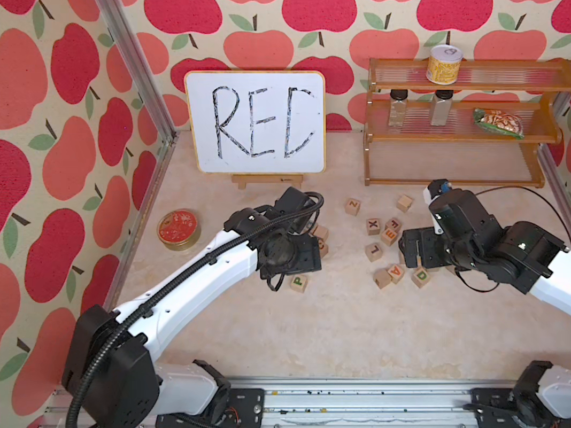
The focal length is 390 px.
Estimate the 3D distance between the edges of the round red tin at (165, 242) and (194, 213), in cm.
9.7
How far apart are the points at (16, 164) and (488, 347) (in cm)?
96.3
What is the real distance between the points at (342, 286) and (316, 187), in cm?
29.2
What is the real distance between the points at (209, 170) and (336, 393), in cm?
63.1
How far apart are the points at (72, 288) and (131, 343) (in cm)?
54.1
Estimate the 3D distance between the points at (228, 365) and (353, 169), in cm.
59.7
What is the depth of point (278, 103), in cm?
98.1
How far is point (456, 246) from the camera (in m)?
0.605
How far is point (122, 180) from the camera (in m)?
1.020
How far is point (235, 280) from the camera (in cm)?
53.4
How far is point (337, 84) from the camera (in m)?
1.130
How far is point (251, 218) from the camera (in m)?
0.579
